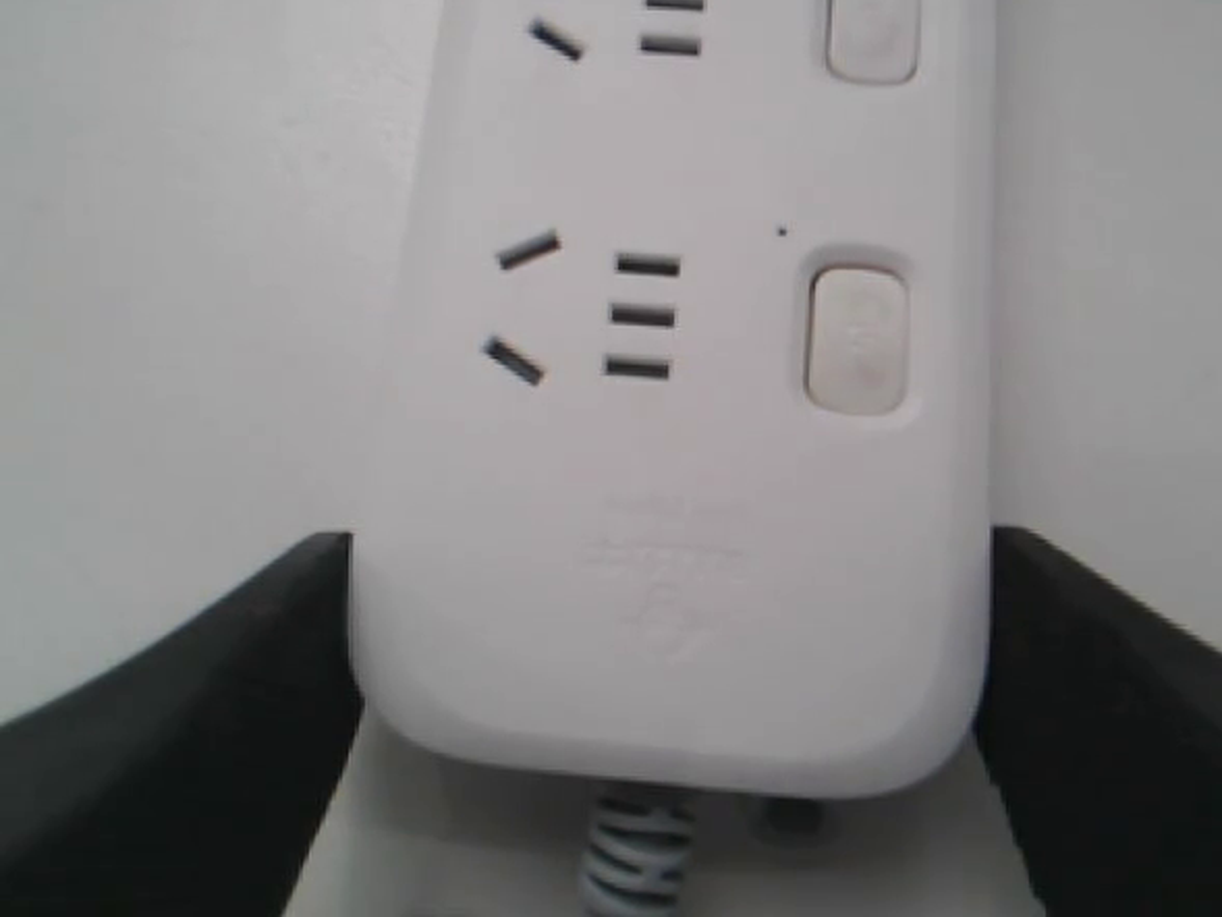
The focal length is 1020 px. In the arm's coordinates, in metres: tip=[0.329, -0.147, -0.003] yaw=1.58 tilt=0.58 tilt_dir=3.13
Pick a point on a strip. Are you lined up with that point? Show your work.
Strip: at (685, 442)
Where the gripper would land: (674, 645)
Gap right in the image ≈ 0.000 m
Gap up in the image ≈ 0.022 m
Image right, in the arm's axes = (cos(yaw), sin(yaw)) = (cos(1.58), sin(1.58)) = (-0.009, 1.000)
Image up, in the arm's axes = (-sin(yaw), cos(yaw)) = (-1.000, -0.009)
Move = gap right × image right + gap up × image up = 0.000 × (-0.009, 1.000) + 0.022 × (-1.000, -0.009) = (-0.022, 0.000) m
Goal = tip + move = (0.329, -0.147) + (-0.022, 0.000) = (0.307, -0.147) m
Length of the move = √((-0.022)² + 0.000²) = 0.022 m
Lined up (within 0.02 m)? 0.022 ≥ 0.02, so no
